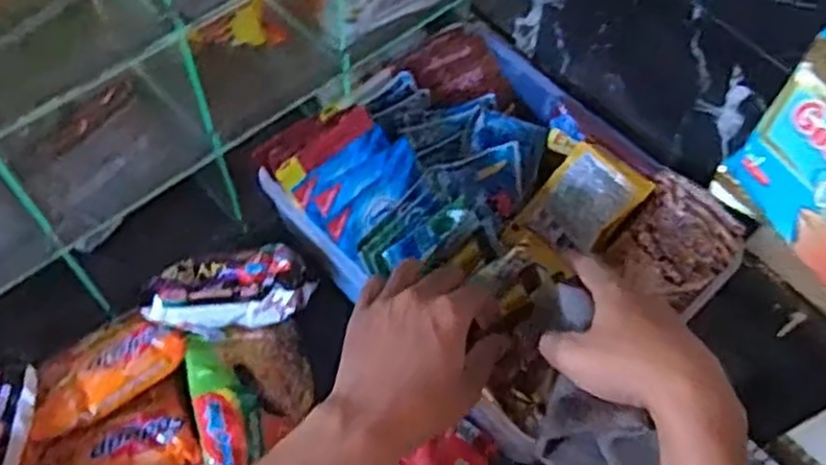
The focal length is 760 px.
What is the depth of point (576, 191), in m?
0.639
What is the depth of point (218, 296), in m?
0.552
